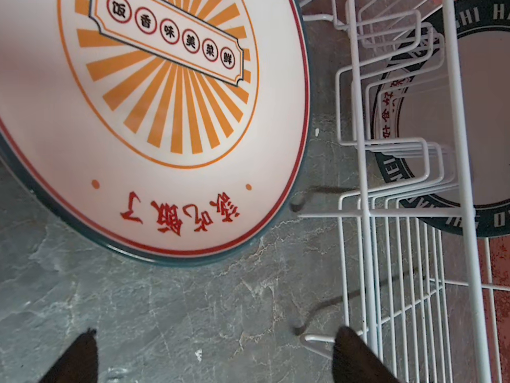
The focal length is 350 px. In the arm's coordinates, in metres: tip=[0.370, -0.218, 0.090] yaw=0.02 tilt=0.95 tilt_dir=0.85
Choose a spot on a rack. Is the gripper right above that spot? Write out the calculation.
Rack: at (456, 109)
Spot straight below the gripper: (83, 301)
Offset right in the image ≈ 0.127 m
Offset up in the image ≈ 0.079 m
Image right, in the arm's axes = (cos(yaw), sin(yaw)) = (cos(0.02), sin(0.02)) = (1.000, 0.020)
Image up, in the arm's axes = (-sin(yaw), cos(yaw)) = (-0.020, 1.000)
Move = offset right × image right + offset up × image up = 0.127 × (1.000, 0.020) + 0.079 × (-0.020, 1.000) = (0.125, 0.082) m
Target = tip + move = (0.370, -0.218) + (0.125, 0.082) = (0.495, -0.136) m
Distance to move = √(0.125² + 0.082²) = 0.149 m
Lined up (within 0.02 m)? 0.149 ≥ 0.02, so no
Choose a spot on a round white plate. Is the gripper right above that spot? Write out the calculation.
Round white plate: at (125, 53)
Spot straight below the gripper: (83, 301)
Offset right in the image ≈ 0.007 m
Offset up in the image ≈ 0.103 m
Image right, in the arm's axes = (cos(yaw), sin(yaw)) = (cos(0.02), sin(0.02)) = (1.000, 0.020)
Image up, in the arm's axes = (-sin(yaw), cos(yaw)) = (-0.020, 1.000)
Move = offset right × image right + offset up × image up = 0.007 × (1.000, 0.020) + 0.103 × (-0.020, 1.000) = (0.005, 0.103) m
Target = tip + move = (0.370, -0.218) + (0.005, 0.103) = (0.375, -0.115) m
Distance to move = √(0.005² + 0.103²) = 0.103 m
Lined up (within 0.02 m)? 0.103 ≥ 0.02, so no
